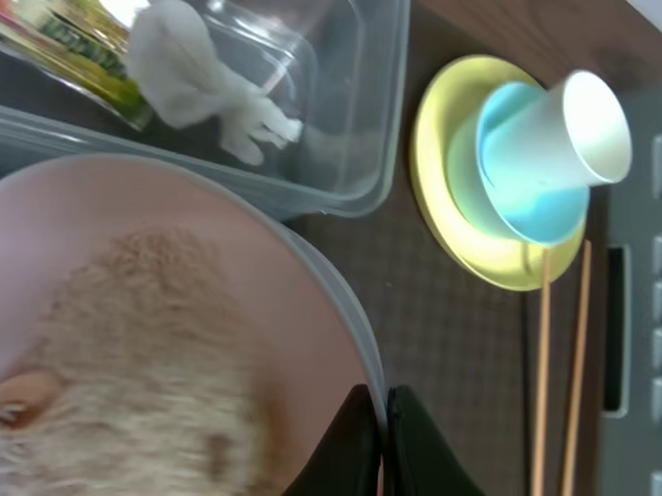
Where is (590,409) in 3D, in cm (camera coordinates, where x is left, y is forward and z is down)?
(-22.1, 35.8, 13.8)

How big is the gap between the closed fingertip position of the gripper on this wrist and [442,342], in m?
0.230

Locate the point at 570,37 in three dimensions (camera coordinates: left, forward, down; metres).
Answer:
(-0.243, 0.430, -0.214)

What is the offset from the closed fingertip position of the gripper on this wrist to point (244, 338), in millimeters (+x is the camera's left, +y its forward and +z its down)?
(33, 37, -8)

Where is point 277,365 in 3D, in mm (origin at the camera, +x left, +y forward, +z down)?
(15, 128, 33)

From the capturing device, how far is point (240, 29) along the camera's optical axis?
10.61 inches

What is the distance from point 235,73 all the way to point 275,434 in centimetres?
18.6

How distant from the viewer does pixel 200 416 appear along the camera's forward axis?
0.439ft

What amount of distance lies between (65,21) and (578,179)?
0.980 feet

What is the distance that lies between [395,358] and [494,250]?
0.121 metres

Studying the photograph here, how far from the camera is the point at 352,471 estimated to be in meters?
0.061

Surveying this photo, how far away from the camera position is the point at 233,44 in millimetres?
268

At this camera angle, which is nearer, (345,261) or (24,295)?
(24,295)

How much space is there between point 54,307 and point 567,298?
0.376 metres

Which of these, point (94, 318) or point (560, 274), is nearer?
point (94, 318)

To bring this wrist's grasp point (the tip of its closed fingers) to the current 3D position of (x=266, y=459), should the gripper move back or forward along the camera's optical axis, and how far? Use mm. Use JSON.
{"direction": "forward", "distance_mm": 34}

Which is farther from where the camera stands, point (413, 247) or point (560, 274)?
point (560, 274)

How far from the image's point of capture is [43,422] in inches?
5.09

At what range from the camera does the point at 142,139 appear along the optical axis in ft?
0.768

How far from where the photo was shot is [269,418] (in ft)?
0.426

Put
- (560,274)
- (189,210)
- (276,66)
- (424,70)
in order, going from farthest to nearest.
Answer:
(560,274), (424,70), (276,66), (189,210)

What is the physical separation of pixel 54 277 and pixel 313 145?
0.167 m

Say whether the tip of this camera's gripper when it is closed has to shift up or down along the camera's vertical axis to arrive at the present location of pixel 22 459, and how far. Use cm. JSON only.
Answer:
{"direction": "down", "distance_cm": 2.2}

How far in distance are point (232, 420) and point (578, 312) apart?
34.8 cm

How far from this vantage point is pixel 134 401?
5.29 inches

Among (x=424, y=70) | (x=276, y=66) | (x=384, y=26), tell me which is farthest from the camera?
(x=424, y=70)

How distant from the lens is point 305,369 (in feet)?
0.407
